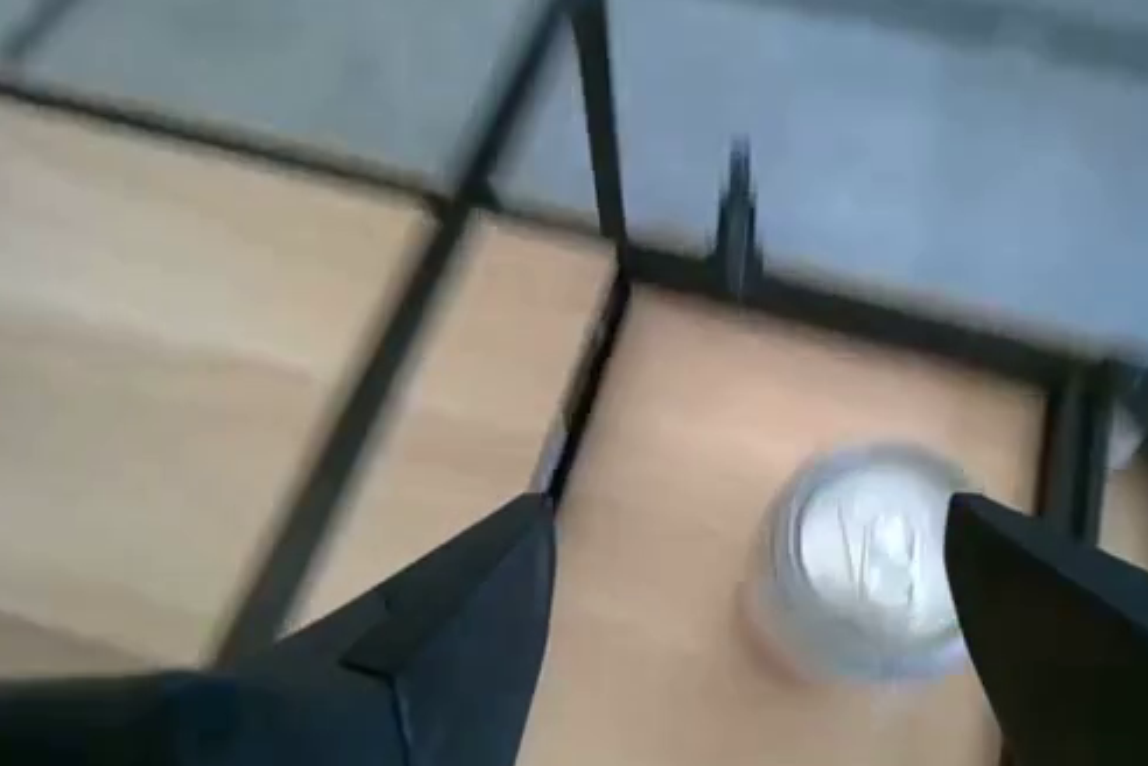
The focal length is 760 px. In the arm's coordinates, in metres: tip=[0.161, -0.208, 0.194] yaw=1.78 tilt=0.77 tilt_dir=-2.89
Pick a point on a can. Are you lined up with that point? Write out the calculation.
Can: at (852, 615)
Going straight down, the gripper lands at: (731, 664)
Gap right in the picture: about 0.027 m
Gap up in the picture: about 0.001 m
Picture right, in the arm's axes = (cos(yaw), sin(yaw)) = (cos(1.78), sin(1.78)) = (-0.208, 0.978)
Picture up, in the arm's axes = (-sin(yaw), cos(yaw)) = (-0.978, -0.208)
Move = gap right * picture right + gap up * picture up = 0.027 * (-0.208, 0.978) + 0.001 * (-0.978, -0.208) = (-0.007, 0.026) m
New position = tip + move = (0.161, -0.208) + (-0.007, 0.026) = (0.154, -0.182) m
Length of the move = sqrt((-0.007)^2 + 0.026^2) = 0.027 m
Lined up (within 0.02 m)? 0.027 >= 0.02, so no
